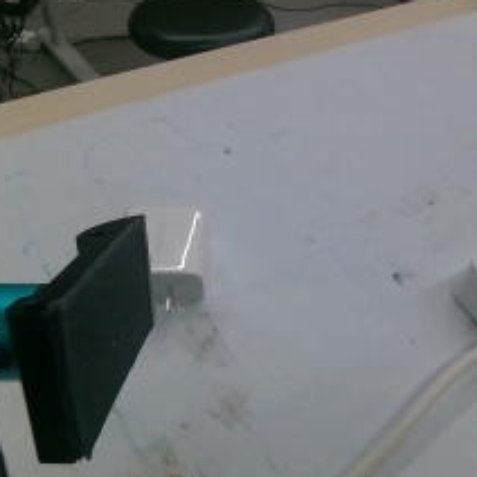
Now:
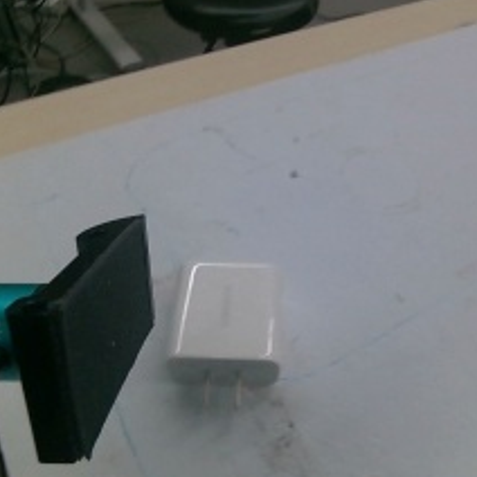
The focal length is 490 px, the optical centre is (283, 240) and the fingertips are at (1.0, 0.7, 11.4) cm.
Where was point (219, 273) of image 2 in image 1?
[155, 214]
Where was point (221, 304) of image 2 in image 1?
[157, 236]
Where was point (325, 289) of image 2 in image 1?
[248, 234]
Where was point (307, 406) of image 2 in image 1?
[229, 316]
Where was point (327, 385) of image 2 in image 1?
[246, 302]
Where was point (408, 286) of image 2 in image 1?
[318, 230]
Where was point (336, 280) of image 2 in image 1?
[258, 227]
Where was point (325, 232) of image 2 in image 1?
[251, 193]
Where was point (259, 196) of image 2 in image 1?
[197, 168]
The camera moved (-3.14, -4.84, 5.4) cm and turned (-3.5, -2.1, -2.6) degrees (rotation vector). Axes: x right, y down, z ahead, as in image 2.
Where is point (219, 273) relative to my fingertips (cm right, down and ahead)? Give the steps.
Same point in image 1: (155, 214)
Lens distortion: small
With the camera's turn undone = (155, 214) rotated by (3.5, 2.1, 2.6) degrees = (175, 179)
Parallax in y = 179 - 273 = -94 px
Pixels from centre = 179 - 240 = -61 px
Depth = (focal length * move down - pixels from centre * move ahead) / parallax = (490 * (-4.84) - (-61) * 5.4) / (-94) = (-2371.6 - (-329.4)) / (-94) = -2042.2 / (-94) = 21.7 cm
Right of the camera = (x - centre x) * depth / focal length = (219 - 283) * 21.7 / 490 = -2.8 cm
Down from the camera = (y - centre y) * depth / focal length = (273 - 240) * 21.7 / 490 = 1.5 cm
Offset = (right, down, depth) - fingertips = (-2.8, 1.5, 21.7) - (1.0, 0.7, 11.4) = (-3.8, 0.8, 10.3) cm
Between the fingers? no
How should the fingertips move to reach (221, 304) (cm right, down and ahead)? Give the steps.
Same point in image 1: (157, 236)
Lens distortion: small
With the camera's turn undone = (157, 236) rotated by (3.5, 2.1, 2.6) degrees = (177, 201)
Parallax in y = 201 - 304 = -103 px
Pixels from centre = 201 - 240 = -39 px
Depth = (focal length * move down - pixels from centre * move ahead) / parallax = (490 * (-4.84) - (-39) * 5.4) / (-103) = (-2371.6 - (-210.6)) / (-103) = -2161 / (-103) = 21.0 cm
Right of the camera = (x - centre x) * depth / focal length = (221 - 283) * 21.0 / 490 = -2.7 cm
Down from the camera = (y - centre y) * depth / focal length = (304 - 240) * 21.0 / 490 = 2.7 cm
Offset = (right, down, depth) - fingertips = (-2.7, 2.7, 21.0) - (1.0, 0.7, 11.4) = (-3.7, 2.0, 9.6) cm
Between the fingers? no
